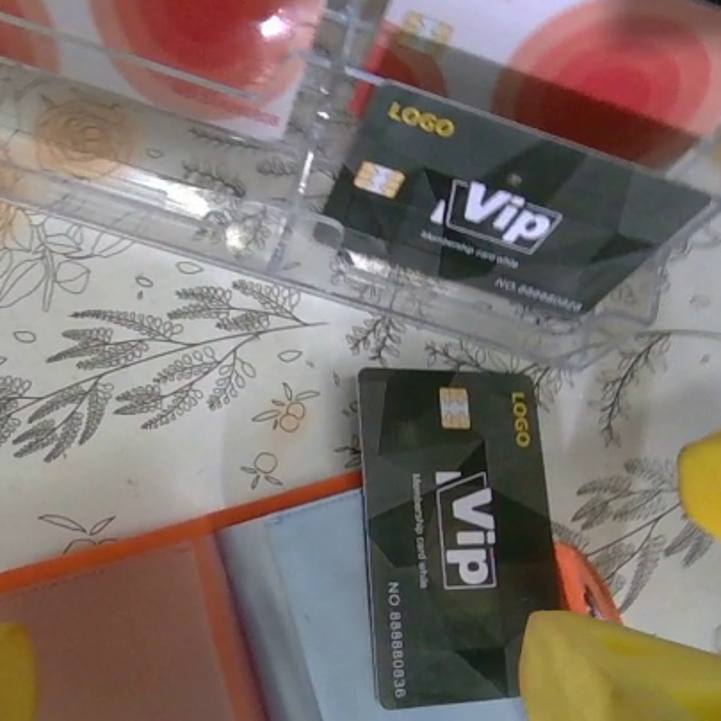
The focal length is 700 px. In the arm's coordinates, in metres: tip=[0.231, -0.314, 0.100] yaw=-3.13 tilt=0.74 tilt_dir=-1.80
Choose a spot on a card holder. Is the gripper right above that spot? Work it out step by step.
Card holder: at (136, 664)
Going straight down, the gripper lands at: (210, 621)
Error right in the image ~ -0.017 m
Error up in the image ~ -0.010 m
Image right, in the arm's axes = (cos(yaw), sin(yaw)) = (cos(-3.13), sin(-3.13)) = (-1.000, -0.012)
Image up, in the arm's axes = (-sin(yaw), cos(yaw)) = (0.012, -1.000)
Move = error right * image right + error up * image up = -0.017 * (-1.000, -0.012) + (-0.010) * (0.012, -1.000) = (0.017, 0.010) m
Target = tip + move = (0.231, -0.314) + (0.017, 0.010) = (0.248, -0.304) m
Distance to move = sqrt(0.017**2 + 0.010**2) = 0.01972 m
Lined up (within 0.02 m)? 0.01972 < 0.02, so yes
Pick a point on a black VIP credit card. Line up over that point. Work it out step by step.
Black VIP credit card: at (456, 531)
Going straight down, the gripper lands at: (210, 621)
Error right in the image ~ 0.063 m
Error up in the image ~ 0.020 m
Image right, in the arm's axes = (cos(yaw), sin(yaw)) = (cos(-3.13), sin(-3.13)) = (-1.000, -0.012)
Image up, in the arm's axes = (-sin(yaw), cos(yaw)) = (0.012, -1.000)
Move = error right * image right + error up * image up = 0.063 * (-1.000, -0.012) + 0.020 * (0.012, -1.000) = (-0.063, -0.021) m
Target = tip + move = (0.231, -0.314) + (-0.063, -0.021) = (0.168, -0.335) m
Distance to move = sqrt((-0.063)**2 + (-0.021)**2) = 0.066 m
Lined up before the move (within 0.02 m)? 0.066 >= 0.02, so no
